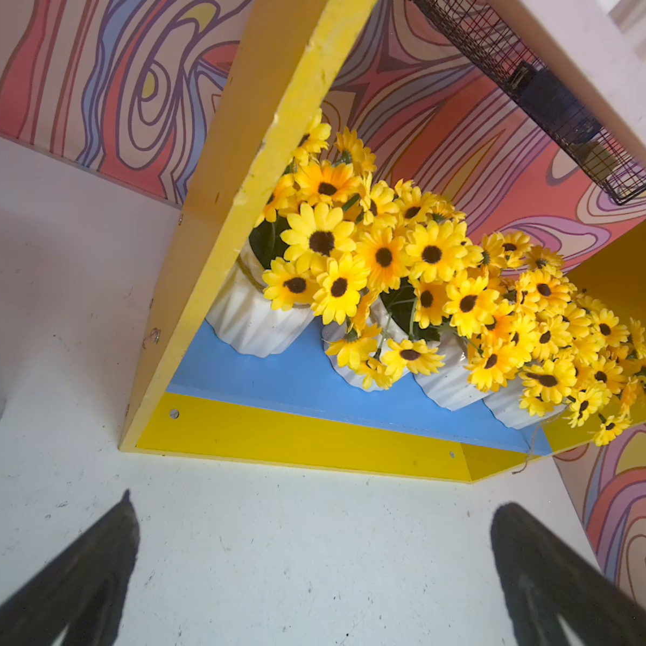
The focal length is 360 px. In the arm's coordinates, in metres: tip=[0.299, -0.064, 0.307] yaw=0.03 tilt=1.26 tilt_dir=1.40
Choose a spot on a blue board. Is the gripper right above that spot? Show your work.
Blue board: at (290, 382)
Spot straight below the gripper: (110, 616)
Gap right in the picture ≈ 0.070 m
Gap up in the picture ≈ 0.144 m
Picture right, in the arm's axes = (cos(yaw), sin(yaw)) = (cos(0.03), sin(0.03)) = (1.000, 0.030)
Picture up, in the arm's axes = (-sin(yaw), cos(yaw)) = (-0.030, 1.000)
Move = gap right × picture right + gap up × picture up = 0.070 × (1.000, 0.030) + 0.144 × (-0.030, 1.000) = (0.066, 0.146) m
Goal = tip + move = (0.299, -0.064) + (0.066, 0.146) = (0.365, 0.082) m
Length of the move = √(0.066² + 0.146²) = 0.160 m
Lined up (within 0.02 m)? 0.160 ≥ 0.02, so no
